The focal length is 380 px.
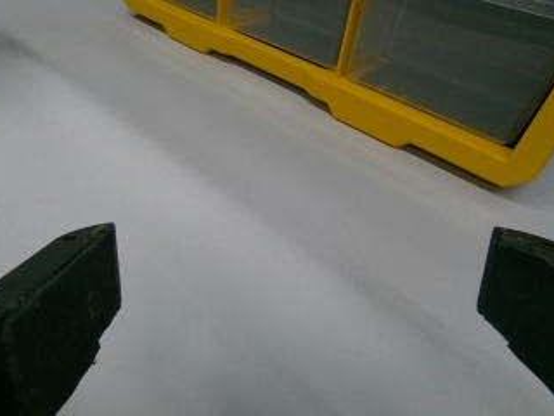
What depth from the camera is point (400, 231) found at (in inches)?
7.73

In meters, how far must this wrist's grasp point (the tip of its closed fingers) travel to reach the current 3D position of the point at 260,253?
0.07

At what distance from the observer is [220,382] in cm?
13.1

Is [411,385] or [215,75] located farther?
[215,75]

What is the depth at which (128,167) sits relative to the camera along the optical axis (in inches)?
8.25

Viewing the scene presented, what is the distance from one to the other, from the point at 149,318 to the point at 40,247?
64 mm

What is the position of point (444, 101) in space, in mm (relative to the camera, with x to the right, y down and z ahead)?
(99, -64, 228)

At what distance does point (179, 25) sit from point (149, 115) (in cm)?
13.3

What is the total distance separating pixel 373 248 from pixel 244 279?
6.6 centimetres

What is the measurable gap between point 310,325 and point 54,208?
13.5 centimetres

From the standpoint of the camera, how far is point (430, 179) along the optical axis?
231mm

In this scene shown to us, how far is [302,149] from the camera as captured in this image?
9.44 inches

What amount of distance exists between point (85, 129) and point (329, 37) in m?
0.17

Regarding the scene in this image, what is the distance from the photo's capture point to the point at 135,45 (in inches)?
13.13

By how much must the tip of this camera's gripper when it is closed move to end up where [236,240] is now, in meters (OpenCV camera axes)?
(-0.024, 0.009, 0.067)

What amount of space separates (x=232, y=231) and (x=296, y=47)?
0.17 meters

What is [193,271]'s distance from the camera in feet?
0.54

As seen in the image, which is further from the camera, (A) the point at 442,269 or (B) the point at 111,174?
(B) the point at 111,174

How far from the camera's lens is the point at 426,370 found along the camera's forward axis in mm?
143

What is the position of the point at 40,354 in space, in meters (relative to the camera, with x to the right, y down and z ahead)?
(-0.038, 0.024, 0.059)

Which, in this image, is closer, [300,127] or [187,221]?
[187,221]

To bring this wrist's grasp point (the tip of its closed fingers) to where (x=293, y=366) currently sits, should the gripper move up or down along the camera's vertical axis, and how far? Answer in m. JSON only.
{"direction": "down", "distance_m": 0.052}

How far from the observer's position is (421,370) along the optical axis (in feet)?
0.47

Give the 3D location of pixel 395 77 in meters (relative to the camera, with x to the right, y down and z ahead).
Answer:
(0.075, -0.083, 0.241)

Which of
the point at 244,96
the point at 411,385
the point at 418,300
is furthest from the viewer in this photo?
the point at 244,96

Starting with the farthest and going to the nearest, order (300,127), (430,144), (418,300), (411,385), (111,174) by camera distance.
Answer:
(300,127), (430,144), (111,174), (418,300), (411,385)

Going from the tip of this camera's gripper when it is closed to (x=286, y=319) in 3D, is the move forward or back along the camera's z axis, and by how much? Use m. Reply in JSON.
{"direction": "forward", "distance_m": 0.039}
